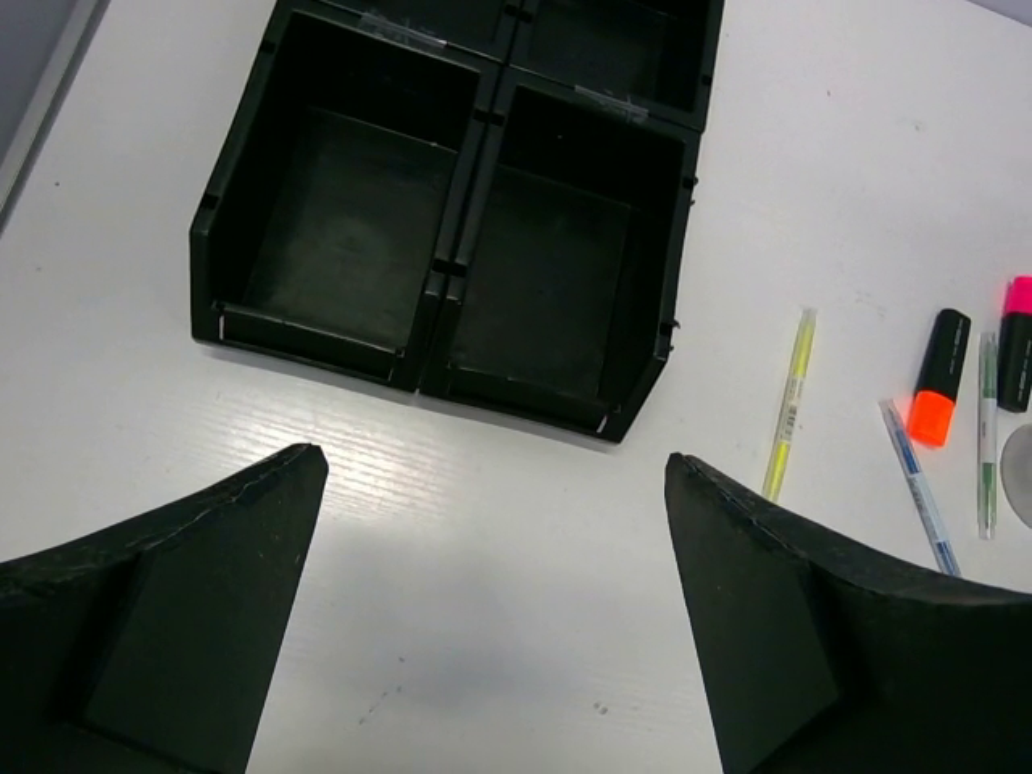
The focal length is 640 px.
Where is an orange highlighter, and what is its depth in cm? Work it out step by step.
Pixel: (937, 391)
Opposite edges: (921, 373), (960, 382)
Span in the image = sqrt((960 - 921)**2 + (382 - 373)**2) = 40 px
True span ~ 2.7 cm
Distance = focal length * true span / span in the image = 640 * 2.7 / 40 = 43.2 cm
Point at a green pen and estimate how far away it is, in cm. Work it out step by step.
Pixel: (987, 347)
Opposite edges: (986, 539), (988, 333)
Span in the image = sqrt((988 - 986)**2 + (539 - 333)**2) = 206 px
True span ~ 15.4 cm
Distance = focal length * true span / span in the image = 640 * 15.4 / 206 = 47.8 cm
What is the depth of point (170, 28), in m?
0.388
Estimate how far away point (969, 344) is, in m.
0.469
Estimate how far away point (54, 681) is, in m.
0.065
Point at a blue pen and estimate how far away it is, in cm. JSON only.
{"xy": [915, 479], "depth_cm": 43.2}
